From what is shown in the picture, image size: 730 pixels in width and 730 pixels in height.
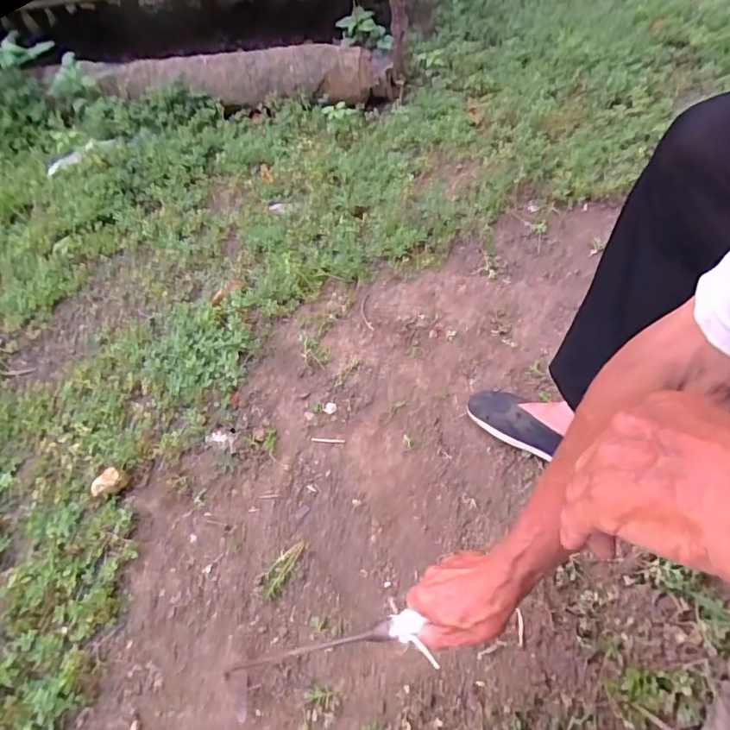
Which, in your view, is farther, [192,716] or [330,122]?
[330,122]

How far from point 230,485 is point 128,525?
16.0 cm

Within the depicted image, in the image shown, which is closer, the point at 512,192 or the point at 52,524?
the point at 52,524

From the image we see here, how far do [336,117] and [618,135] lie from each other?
772 millimetres

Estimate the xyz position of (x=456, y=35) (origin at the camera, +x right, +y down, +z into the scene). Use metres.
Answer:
(0.313, -1.133, 1.733)

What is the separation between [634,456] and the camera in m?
0.233

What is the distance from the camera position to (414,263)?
42.96 inches

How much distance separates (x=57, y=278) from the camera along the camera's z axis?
1173 millimetres

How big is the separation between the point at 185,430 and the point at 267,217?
1.972 feet

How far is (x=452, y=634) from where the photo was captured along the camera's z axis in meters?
0.468

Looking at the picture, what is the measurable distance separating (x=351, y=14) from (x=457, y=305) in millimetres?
1204

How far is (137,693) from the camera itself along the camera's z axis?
2.112ft

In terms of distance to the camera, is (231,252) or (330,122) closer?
(231,252)

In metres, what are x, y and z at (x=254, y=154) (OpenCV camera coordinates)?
(-0.317, -0.601, 1.439)

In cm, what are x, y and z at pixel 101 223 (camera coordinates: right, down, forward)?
(-67.6, -36.2, 129.1)

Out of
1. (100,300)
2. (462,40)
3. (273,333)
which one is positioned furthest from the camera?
(462,40)

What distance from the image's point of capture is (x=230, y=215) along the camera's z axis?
1277 millimetres

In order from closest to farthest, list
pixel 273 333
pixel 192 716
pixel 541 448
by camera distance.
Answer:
1. pixel 192 716
2. pixel 541 448
3. pixel 273 333

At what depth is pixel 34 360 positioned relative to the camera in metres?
1.044

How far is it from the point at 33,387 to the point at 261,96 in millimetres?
1112

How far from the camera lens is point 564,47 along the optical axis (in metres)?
1.567

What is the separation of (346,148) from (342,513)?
108.6 cm

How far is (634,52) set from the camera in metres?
1.511
